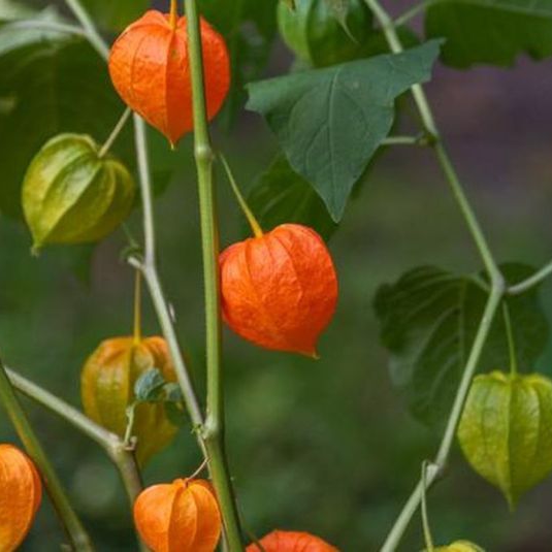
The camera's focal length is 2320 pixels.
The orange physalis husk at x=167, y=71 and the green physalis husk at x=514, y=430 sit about 20.5 cm from each other.
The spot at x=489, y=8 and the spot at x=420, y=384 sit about 17.0 cm from each other.
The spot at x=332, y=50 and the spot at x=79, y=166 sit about 12.6 cm from each other.
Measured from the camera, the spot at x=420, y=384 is 102.7 cm away.
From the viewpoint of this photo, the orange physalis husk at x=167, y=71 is 82.6 cm away.
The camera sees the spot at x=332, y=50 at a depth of 96.8 cm.
